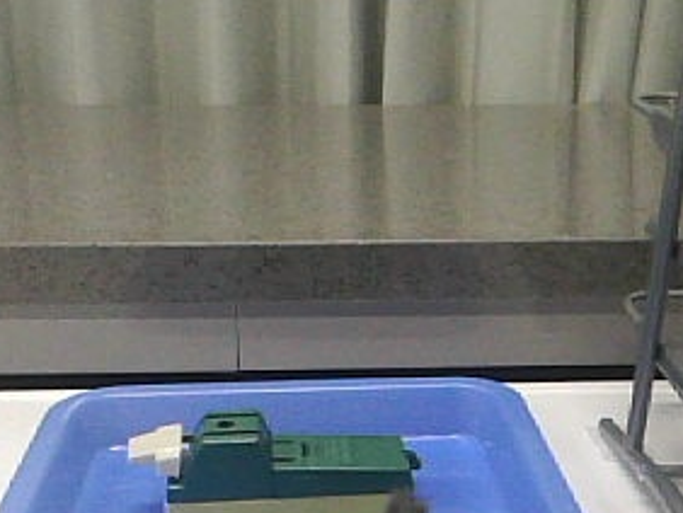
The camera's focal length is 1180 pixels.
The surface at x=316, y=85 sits 131.0cm from the camera.
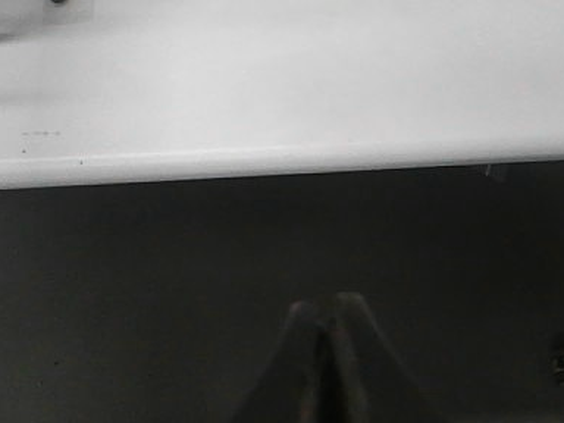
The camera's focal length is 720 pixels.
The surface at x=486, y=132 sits 39.8cm from the camera.
